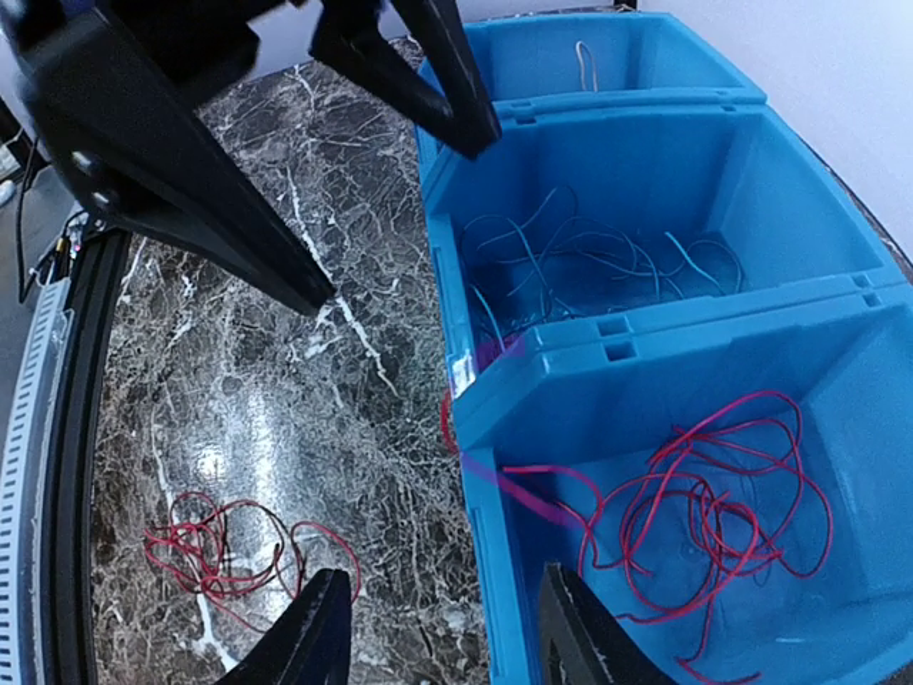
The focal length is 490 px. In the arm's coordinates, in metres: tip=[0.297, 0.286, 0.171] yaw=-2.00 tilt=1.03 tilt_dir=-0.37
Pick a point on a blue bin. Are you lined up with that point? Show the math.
Blue bin: at (721, 174)
Where the gripper would land, going straight down: (475, 613)
Error right in the image ≈ 0.184 m
Error up in the image ≈ 0.246 m
Image right, in the arm's axes = (cos(yaw), sin(yaw)) = (cos(-2.00), sin(-2.00)) = (-0.416, -0.909)
Image up, in the arm's axes = (-sin(yaw), cos(yaw)) = (0.909, -0.416)
Move = error right * image right + error up * image up = 0.184 * (-0.416, -0.909) + 0.246 * (0.909, -0.416) = (0.147, -0.270) m
Target = tip + move = (0.297, 0.286) + (0.147, -0.270) = (0.444, 0.016) m
Length of the move = sqrt(0.147^2 + (-0.270)^2) = 0.307 m
Lined up (within 0.02 m)? 0.307 >= 0.02, so no
